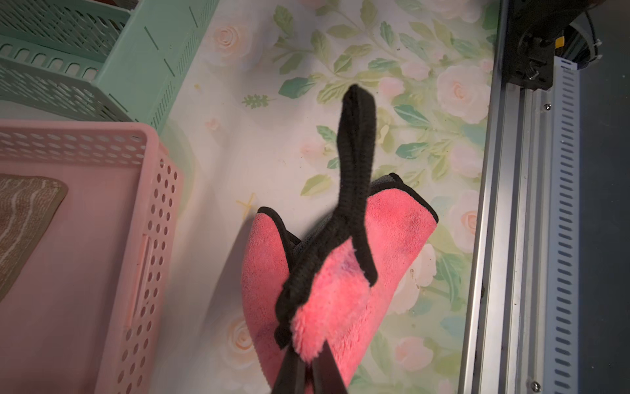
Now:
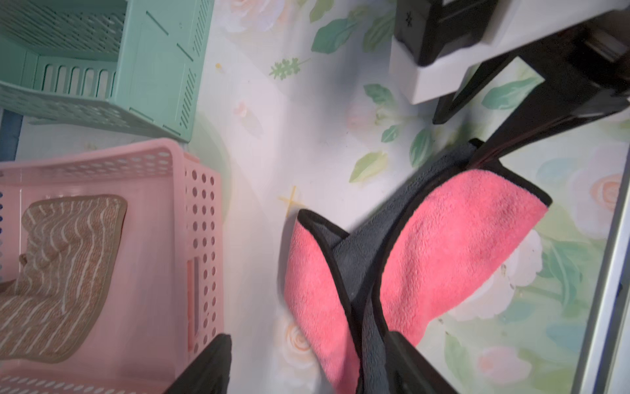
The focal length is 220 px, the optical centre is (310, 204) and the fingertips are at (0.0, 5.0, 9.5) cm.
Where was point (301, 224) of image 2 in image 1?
[263, 212]
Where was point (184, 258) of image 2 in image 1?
[139, 233]
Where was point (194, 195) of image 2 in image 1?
[157, 180]
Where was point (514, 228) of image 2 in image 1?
[418, 233]
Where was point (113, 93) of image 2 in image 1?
[97, 77]
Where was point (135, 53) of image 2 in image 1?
[127, 52]
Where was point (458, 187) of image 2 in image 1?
[384, 200]
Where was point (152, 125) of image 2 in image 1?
[124, 116]
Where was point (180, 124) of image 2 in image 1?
[151, 124]
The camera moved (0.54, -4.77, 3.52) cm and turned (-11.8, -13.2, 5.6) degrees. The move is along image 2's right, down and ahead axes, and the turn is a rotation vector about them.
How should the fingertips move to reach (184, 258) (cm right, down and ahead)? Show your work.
Same point in image 1: (139, 233)
Lens distortion: small
Corrected for the turn = (139, 233) rotated by (11.8, 13.2, -5.6) degrees = (211, 199)
Shift in y = 199 - 258 = -59 px
Pixels from centre = 199 - 204 = -5 px
Depth = (focal length × move down - pixels from centre × move ahead) / shift = (220 × (-4.77) - (-5) × 3.52) / (-59) = (-1049.4 - (-17.6)) / (-59) = -1031.8 / (-59) = 17.5 cm
Right of the camera ≈ -10.0 cm
Down from the camera ≈ 4.0 cm
Offset = (right, down, depth) - fingertips = (-10.0, 4.0, 17.5) - (0.0, 5.0, 9.5) = (-10.0, -1.0, 8.0) cm
Between the fingers? no
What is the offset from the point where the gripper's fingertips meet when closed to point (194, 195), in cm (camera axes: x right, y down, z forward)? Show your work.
Same point in image 1: (157, 180)
Lens distortion: small
Corrected for the turn = (157, 180) rotated by (11.8, 13.2, -5.6) degrees = (216, 150)
Shift in y = 150 - 195 = -45 px
Pixels from centre = 150 - 204 = -54 px
Depth = (focal length × move down - pixels from centre × move ahead) / shift = (220 × (-4.77) - (-54) × 3.52) / (-45) = (-1049.4 - (-190.08)) / (-45) = -859.32 / (-45) = 19.1 cm
Right of the camera = (x - centre x) × depth / focal length = (194 - 310) × 19.1 / 220 = -10.1 cm
Down from the camera = (y - centre y) × depth / focal length = (195 - 204) × 19.1 / 220 = -0.8 cm
Offset = (right, down, depth) - fingertips = (-10.1, -0.8, 19.1) - (0.0, 5.0, 9.5) = (-10.1, -5.8, 9.6) cm
Between the fingers? no
